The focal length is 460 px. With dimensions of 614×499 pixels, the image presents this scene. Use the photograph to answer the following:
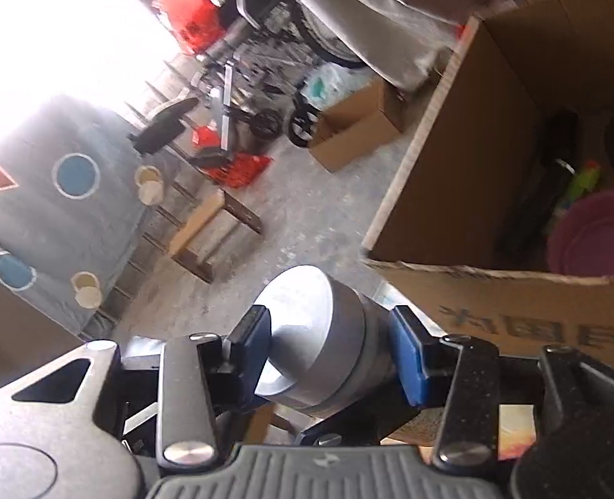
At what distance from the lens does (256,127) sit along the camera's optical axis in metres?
2.077

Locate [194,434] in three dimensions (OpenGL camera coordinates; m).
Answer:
(-0.017, -0.028, -0.065)

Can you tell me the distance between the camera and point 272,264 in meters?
1.536

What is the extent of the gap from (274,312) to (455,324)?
13.8cm

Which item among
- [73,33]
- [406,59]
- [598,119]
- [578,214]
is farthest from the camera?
[73,33]

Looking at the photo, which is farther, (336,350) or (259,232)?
(259,232)

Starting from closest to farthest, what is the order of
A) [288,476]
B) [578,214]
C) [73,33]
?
[288,476] < [578,214] < [73,33]

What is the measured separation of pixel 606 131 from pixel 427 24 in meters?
1.144

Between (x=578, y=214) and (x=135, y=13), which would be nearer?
(x=578, y=214)

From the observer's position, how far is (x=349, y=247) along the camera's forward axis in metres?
1.298

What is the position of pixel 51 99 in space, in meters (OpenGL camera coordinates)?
(-1.256, 0.701, -1.954)

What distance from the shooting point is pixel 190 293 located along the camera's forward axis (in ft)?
6.077

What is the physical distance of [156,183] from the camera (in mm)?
2295

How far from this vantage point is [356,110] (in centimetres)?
158.2

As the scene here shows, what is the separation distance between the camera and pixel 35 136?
6.354 ft

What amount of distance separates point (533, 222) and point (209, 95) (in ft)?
5.889

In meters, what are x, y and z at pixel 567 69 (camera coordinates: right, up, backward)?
(0.201, 0.136, -0.302)

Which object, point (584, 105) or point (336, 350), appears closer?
point (336, 350)

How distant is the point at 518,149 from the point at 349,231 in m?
1.021

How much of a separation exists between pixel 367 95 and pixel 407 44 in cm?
23.5

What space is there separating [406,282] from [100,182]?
2223 millimetres

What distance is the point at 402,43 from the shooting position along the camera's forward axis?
1378 millimetres

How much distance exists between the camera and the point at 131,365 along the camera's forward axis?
0.095 meters
